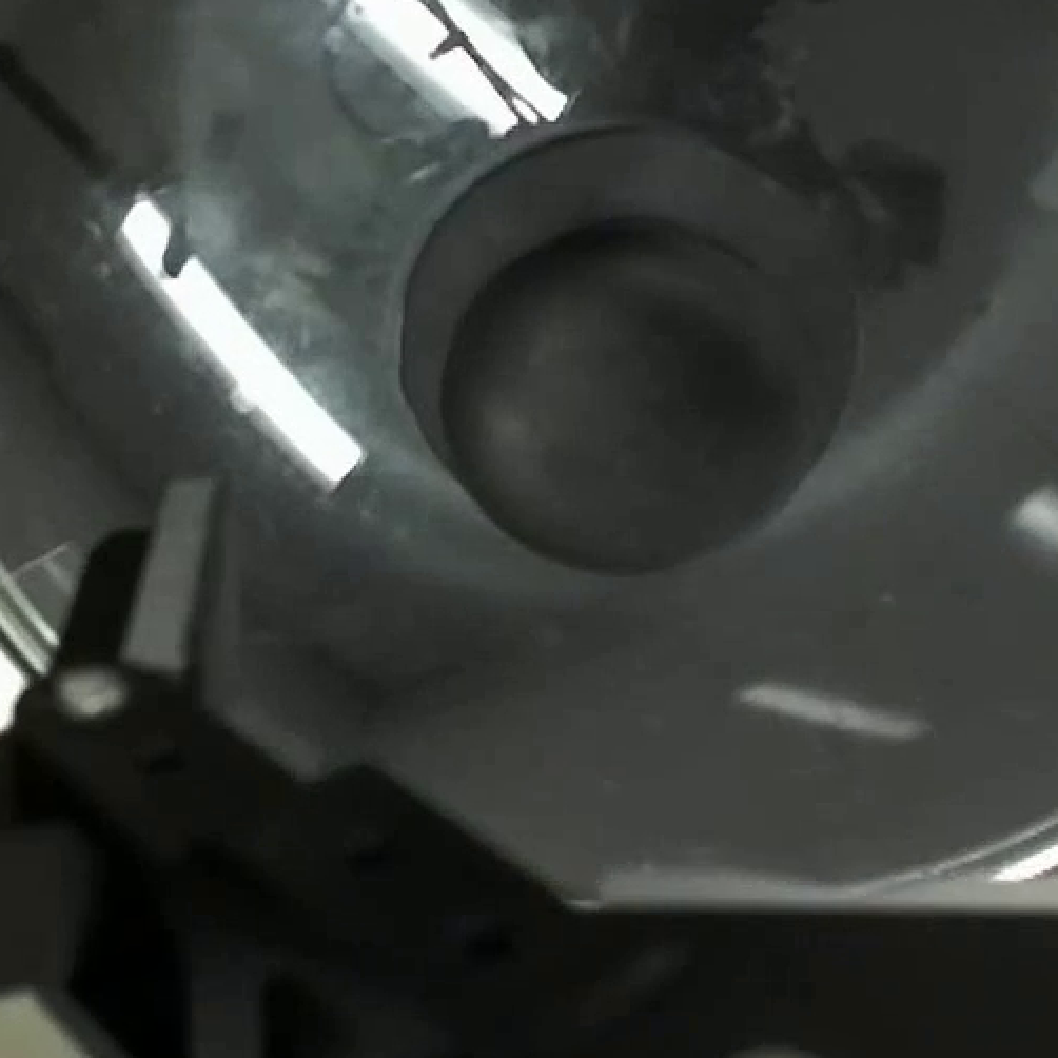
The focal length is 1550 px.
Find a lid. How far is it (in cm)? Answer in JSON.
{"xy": [702, 91], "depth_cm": 29.7}
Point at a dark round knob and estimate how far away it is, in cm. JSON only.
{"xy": [637, 393], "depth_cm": 18.0}
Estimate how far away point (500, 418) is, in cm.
18.3
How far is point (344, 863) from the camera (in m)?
0.092
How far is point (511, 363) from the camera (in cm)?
18.1
